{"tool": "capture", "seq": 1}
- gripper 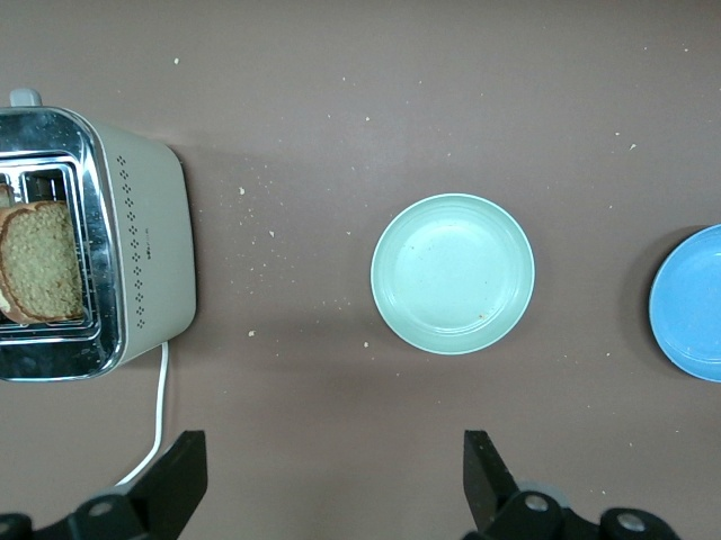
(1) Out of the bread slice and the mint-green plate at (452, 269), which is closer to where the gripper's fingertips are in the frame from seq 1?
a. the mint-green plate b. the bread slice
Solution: b. the bread slice
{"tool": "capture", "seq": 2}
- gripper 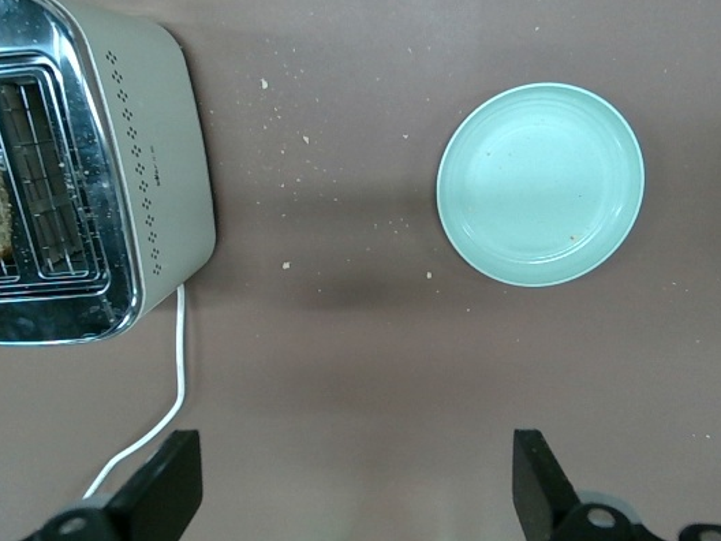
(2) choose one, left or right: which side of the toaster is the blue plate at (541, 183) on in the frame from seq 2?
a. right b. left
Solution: a. right
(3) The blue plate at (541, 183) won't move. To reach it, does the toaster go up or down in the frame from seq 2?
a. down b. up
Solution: a. down
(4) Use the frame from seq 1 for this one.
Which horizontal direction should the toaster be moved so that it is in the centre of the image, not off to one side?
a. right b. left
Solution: a. right
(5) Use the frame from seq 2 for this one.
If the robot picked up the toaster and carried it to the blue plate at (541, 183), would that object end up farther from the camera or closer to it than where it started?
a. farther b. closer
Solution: a. farther
